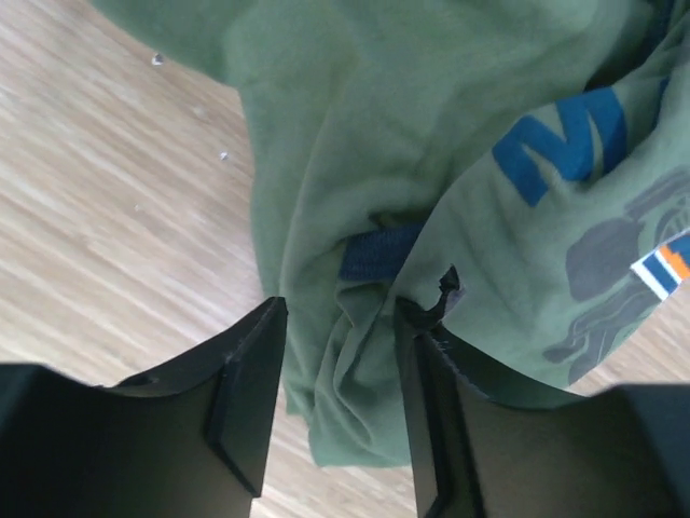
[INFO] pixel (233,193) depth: 18.0cm
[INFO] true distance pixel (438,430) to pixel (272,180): 10.5cm
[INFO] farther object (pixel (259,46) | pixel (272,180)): pixel (272,180)
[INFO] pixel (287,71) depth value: 13.3cm
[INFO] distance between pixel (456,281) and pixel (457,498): 5.3cm
